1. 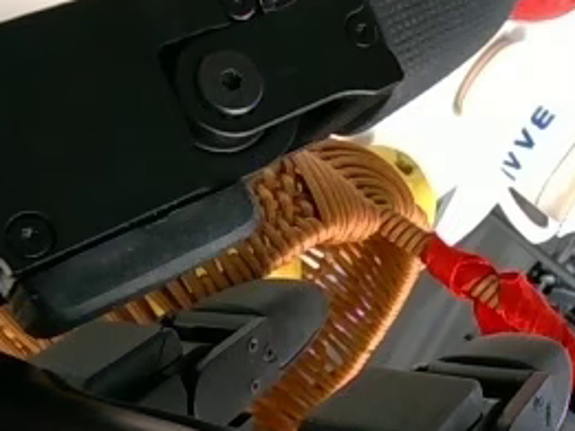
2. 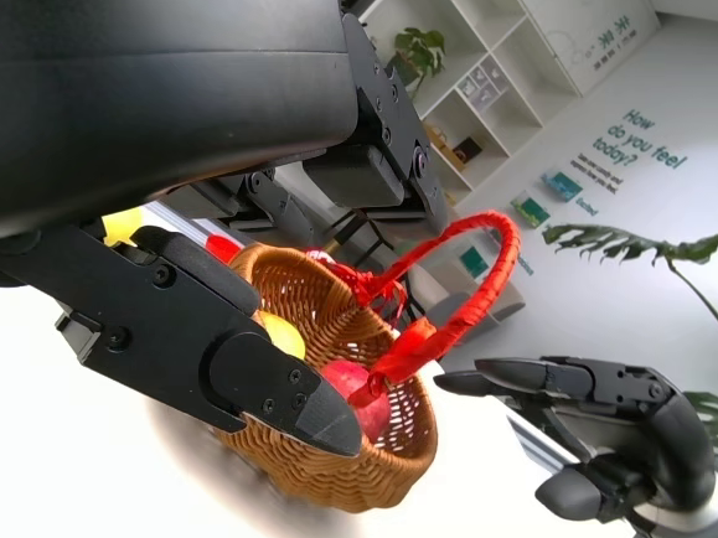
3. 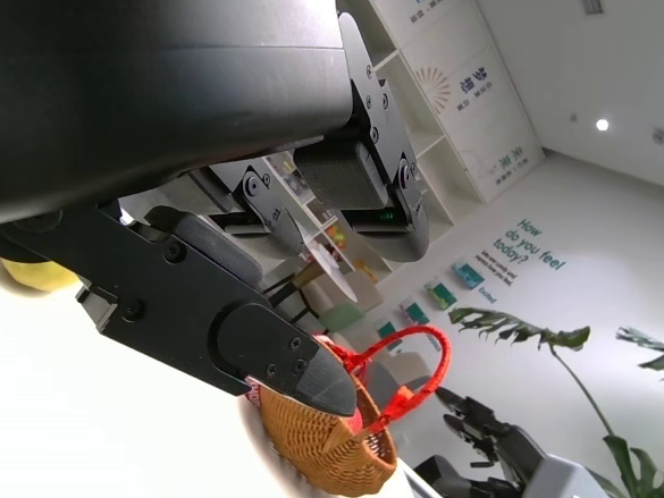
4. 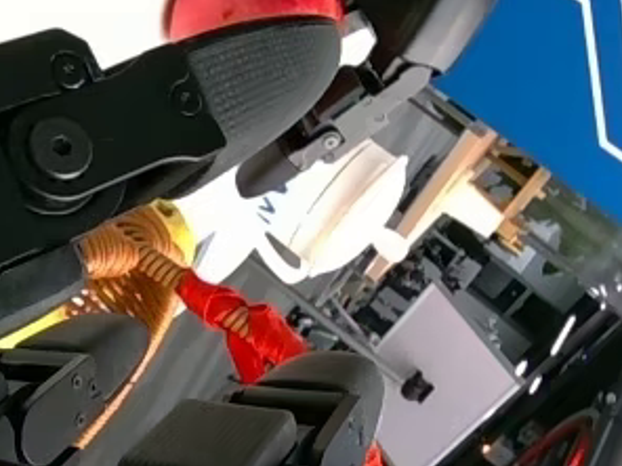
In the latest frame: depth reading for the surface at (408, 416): 1798 mm
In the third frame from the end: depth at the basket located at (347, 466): 261 mm
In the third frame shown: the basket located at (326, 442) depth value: 437 mm
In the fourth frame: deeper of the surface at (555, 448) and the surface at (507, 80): the surface at (555, 448)
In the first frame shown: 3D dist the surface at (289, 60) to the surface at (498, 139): 427 mm
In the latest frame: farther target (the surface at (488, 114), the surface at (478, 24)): the surface at (488, 114)
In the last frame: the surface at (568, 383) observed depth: 5961 mm
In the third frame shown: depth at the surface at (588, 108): 3125 mm
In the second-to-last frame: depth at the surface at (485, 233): 3854 mm
